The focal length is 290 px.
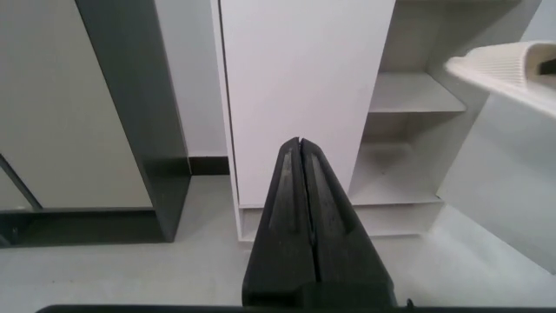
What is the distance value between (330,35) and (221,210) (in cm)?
46.3

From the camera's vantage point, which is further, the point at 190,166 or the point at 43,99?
the point at 190,166

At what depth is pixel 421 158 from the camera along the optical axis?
601mm

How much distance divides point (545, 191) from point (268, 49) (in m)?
0.417

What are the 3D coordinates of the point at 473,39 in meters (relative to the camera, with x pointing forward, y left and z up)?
(0.452, -0.317, 0.198)

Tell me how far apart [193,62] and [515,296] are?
772 millimetres

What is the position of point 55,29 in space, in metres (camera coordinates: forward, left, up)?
(0.313, 0.249, 0.148)

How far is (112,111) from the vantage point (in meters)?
0.381

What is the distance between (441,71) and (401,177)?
21.8cm

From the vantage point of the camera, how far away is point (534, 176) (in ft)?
1.266

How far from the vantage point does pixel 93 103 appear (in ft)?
1.222

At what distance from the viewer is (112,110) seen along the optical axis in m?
0.380

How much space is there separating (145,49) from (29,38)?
163 mm

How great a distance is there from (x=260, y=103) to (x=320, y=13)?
13.2 cm

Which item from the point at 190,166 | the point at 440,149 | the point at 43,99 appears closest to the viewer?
the point at 43,99

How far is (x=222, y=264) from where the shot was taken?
555mm

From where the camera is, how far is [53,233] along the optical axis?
1.855ft

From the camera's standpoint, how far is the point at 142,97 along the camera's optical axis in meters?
0.451

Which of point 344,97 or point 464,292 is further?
point 464,292

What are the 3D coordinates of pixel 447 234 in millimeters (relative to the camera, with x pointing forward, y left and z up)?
(627, -380, -161)

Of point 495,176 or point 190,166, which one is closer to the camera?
point 495,176

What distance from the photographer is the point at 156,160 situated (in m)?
0.506

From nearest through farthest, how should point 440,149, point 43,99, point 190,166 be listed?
point 43,99 < point 440,149 < point 190,166
